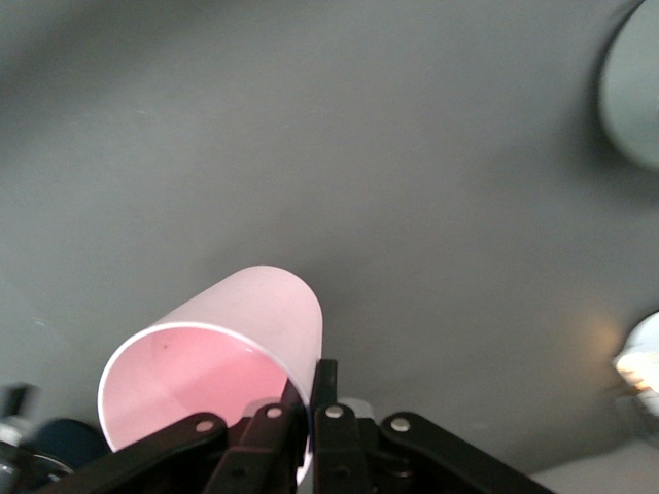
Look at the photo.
The distance between the lens and the point at (x=165, y=360) is 161 millimetres.
The distance from the point at (x=533, y=122) to the point at (x=504, y=467) is 563 millimetres.
The Euclidean distance from the point at (x=142, y=90) to the point at (x=165, y=360) measures 513 millimetres.
Relative to the camera, the point at (x=462, y=294) sits at a depth of 651 millimetres.
The scene depth at the point at (x=533, y=122) is 549 millimetres.
The depth of the point at (x=504, y=467) is 93 millimetres.
In this image, the depth of the point at (x=463, y=252) is roughly 624 millimetres.
The estimated distance from the point at (x=463, y=252) to the point at (x=39, y=155) is 661 millimetres.
